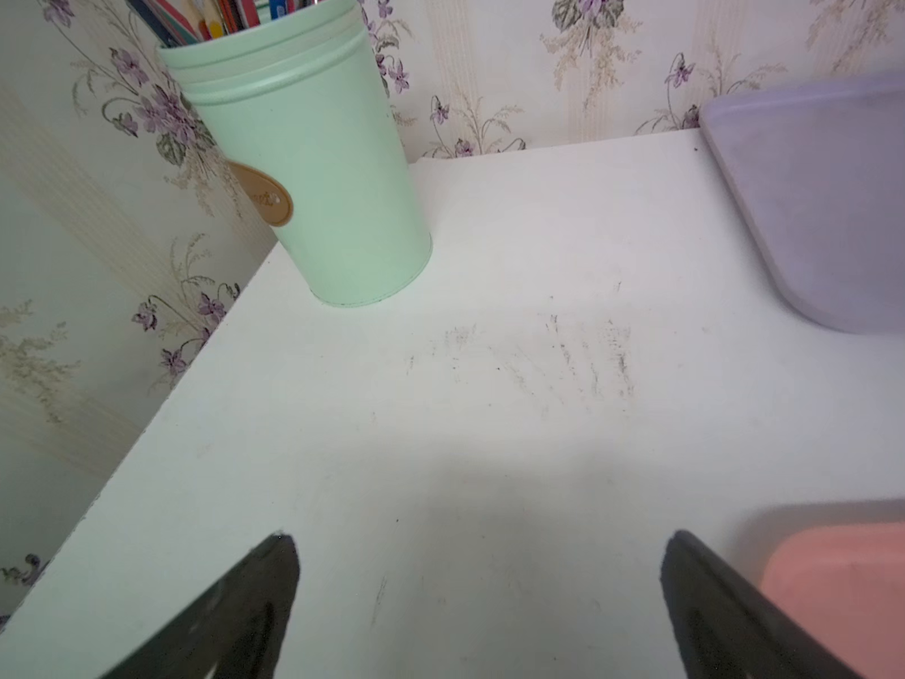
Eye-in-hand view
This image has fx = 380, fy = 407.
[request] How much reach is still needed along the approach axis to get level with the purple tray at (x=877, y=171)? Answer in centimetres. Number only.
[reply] 22.3
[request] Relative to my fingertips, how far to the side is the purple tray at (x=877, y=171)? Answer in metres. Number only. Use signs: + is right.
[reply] 0.277
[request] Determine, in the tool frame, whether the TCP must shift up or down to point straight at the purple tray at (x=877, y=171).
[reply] up
